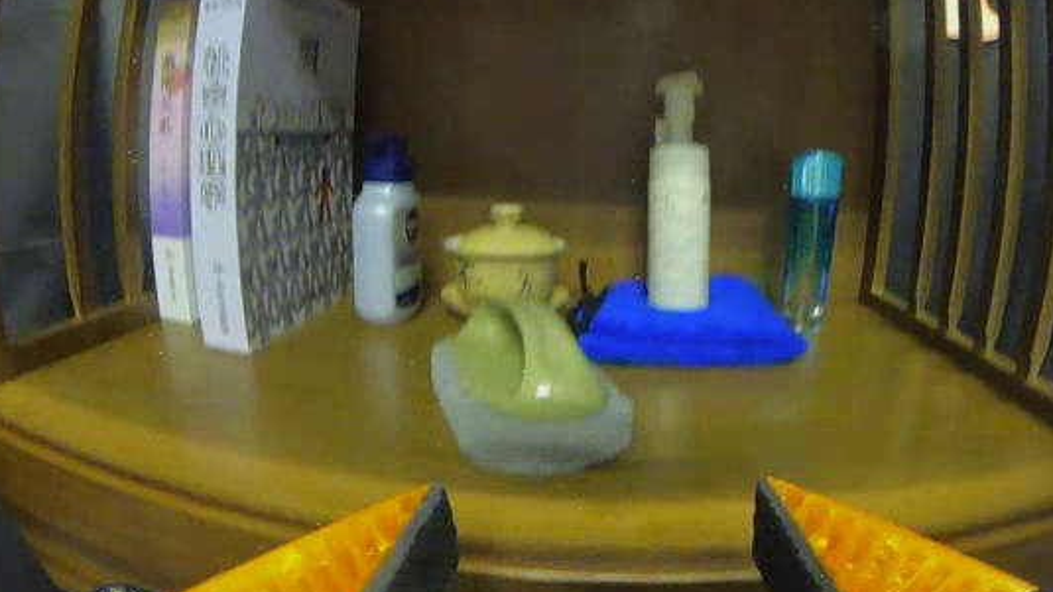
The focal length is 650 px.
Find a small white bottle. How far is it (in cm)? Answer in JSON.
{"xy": [388, 201], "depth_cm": 38.9}
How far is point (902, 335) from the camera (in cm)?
40.3
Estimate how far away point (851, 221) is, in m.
0.52
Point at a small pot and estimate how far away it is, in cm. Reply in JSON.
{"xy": [510, 250], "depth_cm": 39.8}
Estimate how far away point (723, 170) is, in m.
0.51
